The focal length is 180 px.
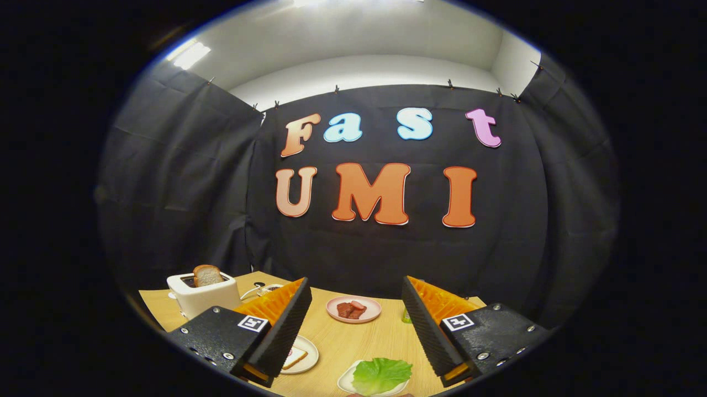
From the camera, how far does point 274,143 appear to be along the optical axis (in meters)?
1.11

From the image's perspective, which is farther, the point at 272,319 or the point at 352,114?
the point at 352,114

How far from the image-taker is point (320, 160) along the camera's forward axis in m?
0.95

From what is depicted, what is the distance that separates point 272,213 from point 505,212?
1.29m

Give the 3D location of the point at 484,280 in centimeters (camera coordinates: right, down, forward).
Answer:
(58.5, 39.8, 62.1)

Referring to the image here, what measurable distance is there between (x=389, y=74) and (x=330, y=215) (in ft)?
4.20

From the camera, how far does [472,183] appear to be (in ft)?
2.32

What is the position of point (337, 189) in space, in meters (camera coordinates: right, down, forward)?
(-0.108, -0.094, 0.893)

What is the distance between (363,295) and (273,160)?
3.564 feet

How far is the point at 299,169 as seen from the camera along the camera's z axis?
3.257ft

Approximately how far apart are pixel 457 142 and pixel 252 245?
140.4 centimetres

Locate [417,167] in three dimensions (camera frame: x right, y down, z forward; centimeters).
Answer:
(27.1, -20.1, 78.7)

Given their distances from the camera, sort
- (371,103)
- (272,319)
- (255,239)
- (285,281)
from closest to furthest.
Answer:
(272,319) → (285,281) → (371,103) → (255,239)

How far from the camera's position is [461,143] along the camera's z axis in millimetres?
741

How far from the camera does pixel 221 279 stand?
34.1cm

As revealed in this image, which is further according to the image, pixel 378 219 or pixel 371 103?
pixel 371 103

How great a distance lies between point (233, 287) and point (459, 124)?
47.65 inches

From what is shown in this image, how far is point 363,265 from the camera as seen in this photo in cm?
80.4

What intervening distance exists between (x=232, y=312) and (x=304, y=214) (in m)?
0.91

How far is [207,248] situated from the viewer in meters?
0.79

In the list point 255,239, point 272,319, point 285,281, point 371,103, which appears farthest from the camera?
point 255,239

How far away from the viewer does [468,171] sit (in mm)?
718
